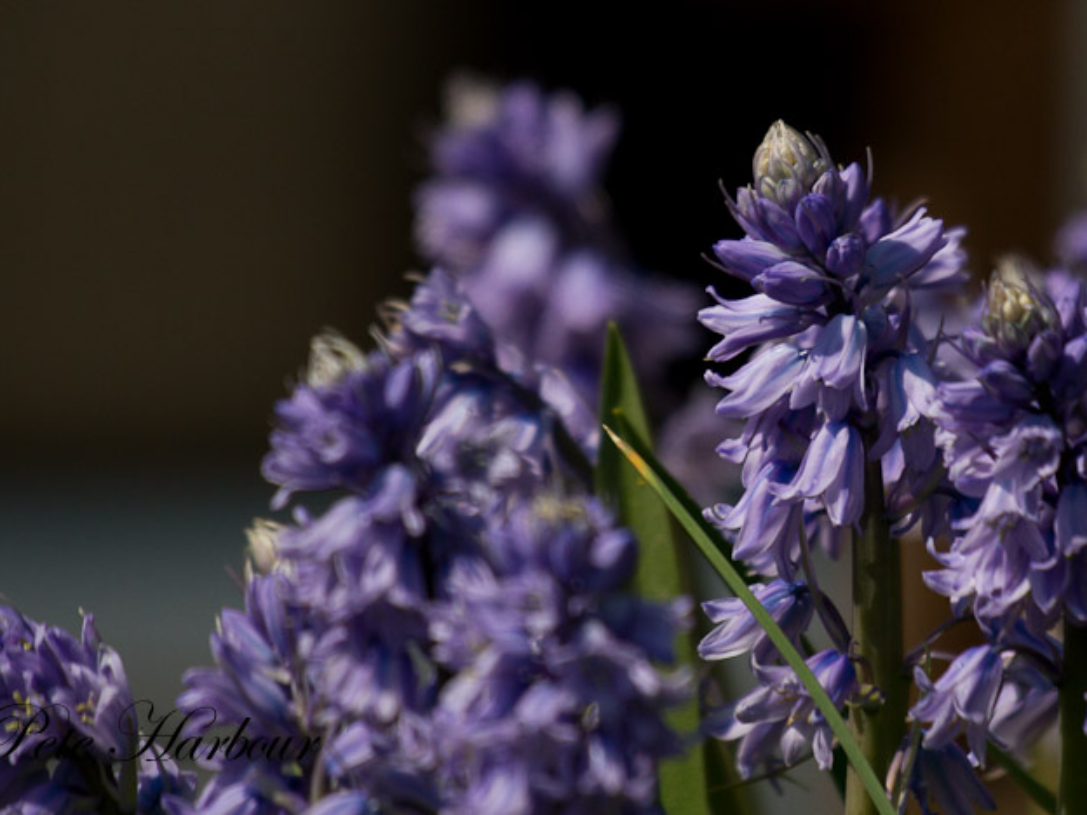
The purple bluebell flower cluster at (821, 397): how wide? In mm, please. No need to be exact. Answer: Best guess: 42 millimetres.
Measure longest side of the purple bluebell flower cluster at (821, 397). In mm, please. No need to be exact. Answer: Approximately 118 millimetres.
